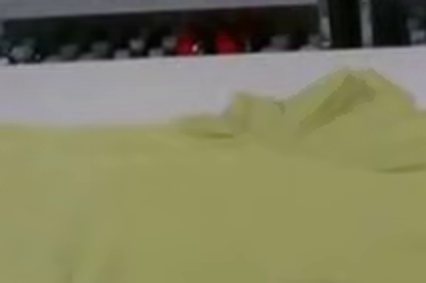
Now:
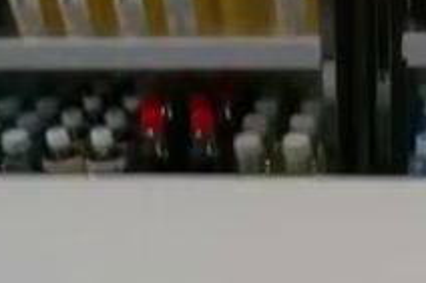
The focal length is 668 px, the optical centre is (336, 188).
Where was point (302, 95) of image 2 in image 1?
[308, 31]
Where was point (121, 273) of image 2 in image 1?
[176, 100]
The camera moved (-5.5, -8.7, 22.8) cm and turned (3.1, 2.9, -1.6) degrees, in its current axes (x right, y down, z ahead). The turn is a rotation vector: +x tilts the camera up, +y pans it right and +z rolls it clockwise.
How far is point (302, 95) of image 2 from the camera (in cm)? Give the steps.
Match in image 1: (308, 31)
Lens distortion: small
With the camera's turn undone = (308, 31) rotated by (-3.1, -2.9, 1.6) degrees = (278, 67)
Shift in y = 67 - 95 = -28 px
Pixels from centre = 67 - 188 = -121 px
Depth = (focal length · move down - pixels from centre · move ahead) / shift = (668 · (-8.7) - (-121) · 22.8) / (-28) = (-5811.6 - (-2758.8)) / (-28) = -3052.8 / (-28) = 109.0 cm
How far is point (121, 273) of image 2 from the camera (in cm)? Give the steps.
Match in image 1: (176, 100)
Lens distortion: small
With the camera's turn undone = (176, 100) rotated by (-3.1, -2.9, 1.6) degrees = (143, 131)
Shift in y = 131 - 273 = -142 px
Pixels from centre = 131 - 188 = -57 px
Depth = (focal length · move down - pixels from centre · move ahead) / shift = (668 · (-8.7) - (-57) · 22.8) / (-142) = (-5811.6 - (-1299.6)) / (-142) = -4512 / (-142) = 31.8 cm
